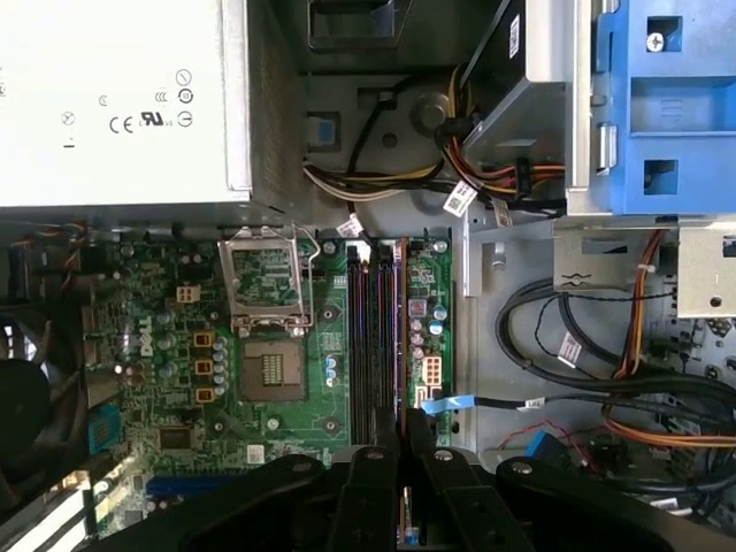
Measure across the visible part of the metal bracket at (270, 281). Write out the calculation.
Actual size ≈ 5.4 cm
Opposite edges: (224, 281), (312, 281)
Size in the image = 312 - 224 = 88 px
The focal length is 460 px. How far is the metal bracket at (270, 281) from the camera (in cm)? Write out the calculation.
Depth = focal length * actual size / size in the image = 460 * 5.4 / 88 = 28.2 cm
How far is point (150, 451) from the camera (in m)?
0.304
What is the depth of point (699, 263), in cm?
15.1
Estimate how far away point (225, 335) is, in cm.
29.8
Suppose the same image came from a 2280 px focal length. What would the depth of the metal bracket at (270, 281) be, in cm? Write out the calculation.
Depth = focal length * actual size / size in the image = 2280 * 5.4 / 88 = 139.9 cm
